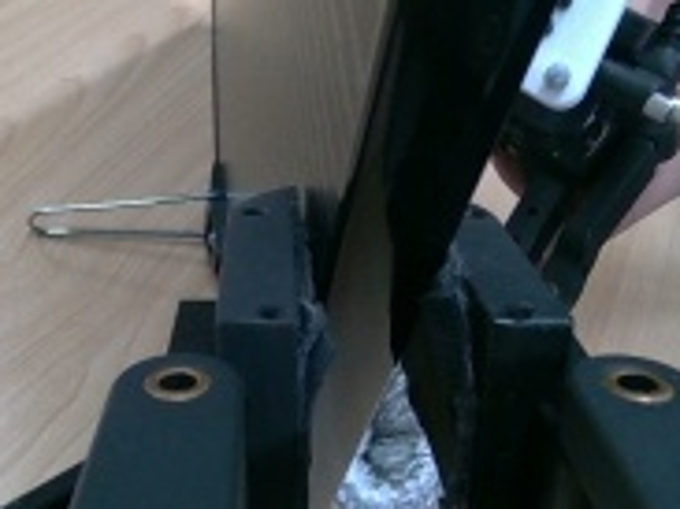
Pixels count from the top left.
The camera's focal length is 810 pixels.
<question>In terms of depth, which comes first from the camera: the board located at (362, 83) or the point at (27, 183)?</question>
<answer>the board located at (362, 83)</answer>
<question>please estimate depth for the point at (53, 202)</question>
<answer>~30.4 cm</answer>
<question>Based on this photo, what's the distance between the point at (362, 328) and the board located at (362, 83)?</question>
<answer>~3.0 cm</answer>
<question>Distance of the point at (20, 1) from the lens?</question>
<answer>~35.7 cm</answer>
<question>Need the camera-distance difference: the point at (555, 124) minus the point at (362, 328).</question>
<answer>~11.8 cm</answer>
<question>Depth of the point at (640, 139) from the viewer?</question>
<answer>~21.9 cm</answer>
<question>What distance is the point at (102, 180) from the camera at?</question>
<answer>~32.1 cm</answer>
